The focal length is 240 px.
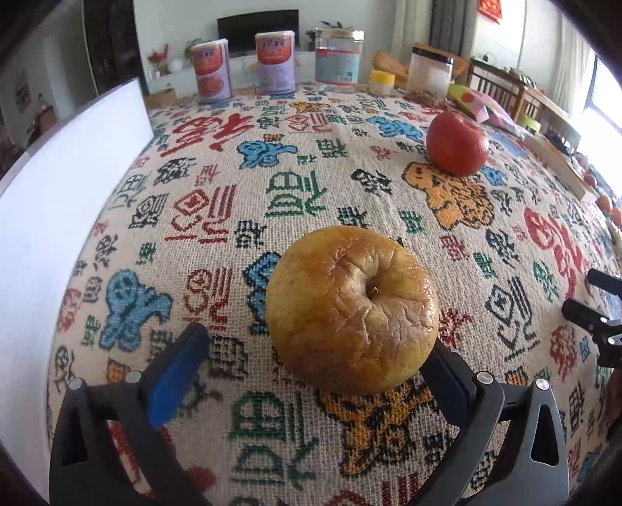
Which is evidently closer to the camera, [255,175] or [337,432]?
[337,432]

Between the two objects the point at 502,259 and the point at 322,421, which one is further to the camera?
the point at 502,259

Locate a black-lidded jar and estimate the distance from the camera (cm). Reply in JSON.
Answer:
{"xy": [432, 72], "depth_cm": 29.5}

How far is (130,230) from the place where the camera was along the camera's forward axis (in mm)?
152

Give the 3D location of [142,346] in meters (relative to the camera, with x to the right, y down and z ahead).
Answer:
(-0.089, 0.048, 0.101)

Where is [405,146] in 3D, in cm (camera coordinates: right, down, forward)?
(10.4, -11.8, 22.2)

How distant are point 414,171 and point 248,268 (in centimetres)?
16.7

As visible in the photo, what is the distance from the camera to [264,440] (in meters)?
0.08

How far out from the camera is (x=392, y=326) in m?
0.07

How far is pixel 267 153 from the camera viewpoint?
0.679 ft

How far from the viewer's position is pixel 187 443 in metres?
0.07

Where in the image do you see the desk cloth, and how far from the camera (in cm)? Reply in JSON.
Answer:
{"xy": [272, 164], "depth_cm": 19.6}

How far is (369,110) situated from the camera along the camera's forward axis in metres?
0.29

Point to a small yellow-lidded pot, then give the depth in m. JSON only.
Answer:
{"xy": [382, 82], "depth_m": 0.329}

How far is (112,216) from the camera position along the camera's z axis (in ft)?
0.53

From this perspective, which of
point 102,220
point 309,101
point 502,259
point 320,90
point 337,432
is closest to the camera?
point 337,432

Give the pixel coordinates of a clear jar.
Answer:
(338, 58)

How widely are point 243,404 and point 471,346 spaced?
0.388 ft

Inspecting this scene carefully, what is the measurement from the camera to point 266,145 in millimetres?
217

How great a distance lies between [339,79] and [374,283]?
395 mm

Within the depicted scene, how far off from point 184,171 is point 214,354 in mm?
174
